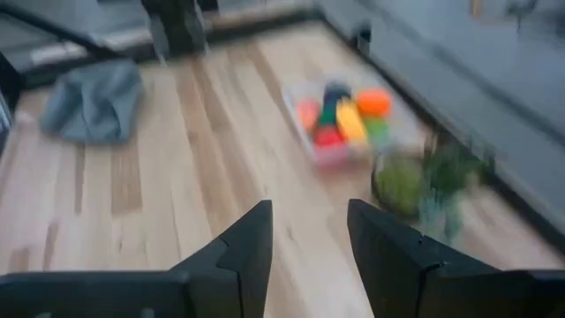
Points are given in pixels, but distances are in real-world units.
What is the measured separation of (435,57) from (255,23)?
1.89m

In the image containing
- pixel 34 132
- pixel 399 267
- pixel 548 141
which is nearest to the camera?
pixel 399 267

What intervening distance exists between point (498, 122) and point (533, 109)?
0.982 ft

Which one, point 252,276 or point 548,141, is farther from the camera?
point 548,141

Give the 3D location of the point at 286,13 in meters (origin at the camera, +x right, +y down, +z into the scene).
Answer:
(0.010, -0.398, 0.774)

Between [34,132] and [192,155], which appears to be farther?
[34,132]

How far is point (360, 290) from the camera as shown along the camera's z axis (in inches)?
13.46

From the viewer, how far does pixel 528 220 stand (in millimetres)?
378

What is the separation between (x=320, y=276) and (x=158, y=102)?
459mm

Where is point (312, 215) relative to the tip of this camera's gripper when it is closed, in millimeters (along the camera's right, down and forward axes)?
(31, 59, 299)

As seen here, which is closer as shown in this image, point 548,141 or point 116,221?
point 116,221

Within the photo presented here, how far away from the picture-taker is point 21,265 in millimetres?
380

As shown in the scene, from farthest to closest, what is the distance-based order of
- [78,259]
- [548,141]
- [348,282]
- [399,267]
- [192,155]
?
[548,141] → [192,155] → [78,259] → [348,282] → [399,267]

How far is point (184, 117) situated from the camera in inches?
21.67

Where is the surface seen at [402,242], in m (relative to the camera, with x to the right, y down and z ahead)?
(0.029, 0.020, 0.069)

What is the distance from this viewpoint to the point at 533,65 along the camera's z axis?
202.9cm

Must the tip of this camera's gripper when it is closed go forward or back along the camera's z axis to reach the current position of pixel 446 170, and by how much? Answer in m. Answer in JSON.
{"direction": "forward", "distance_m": 0.215}

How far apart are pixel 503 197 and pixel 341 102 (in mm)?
273

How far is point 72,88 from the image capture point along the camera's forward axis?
50.6cm

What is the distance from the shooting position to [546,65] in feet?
6.64

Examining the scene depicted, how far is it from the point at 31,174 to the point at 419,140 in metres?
0.66

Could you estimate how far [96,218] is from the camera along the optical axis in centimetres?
42.0

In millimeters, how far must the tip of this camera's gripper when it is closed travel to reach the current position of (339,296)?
276

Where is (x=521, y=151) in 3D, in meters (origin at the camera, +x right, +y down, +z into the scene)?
(1.289, -0.048, 1.533)

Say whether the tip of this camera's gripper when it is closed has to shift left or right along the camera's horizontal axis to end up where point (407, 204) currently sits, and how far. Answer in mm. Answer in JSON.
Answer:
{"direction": "right", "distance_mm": 138}

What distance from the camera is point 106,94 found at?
0.52 m

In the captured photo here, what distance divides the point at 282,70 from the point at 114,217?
0.43m
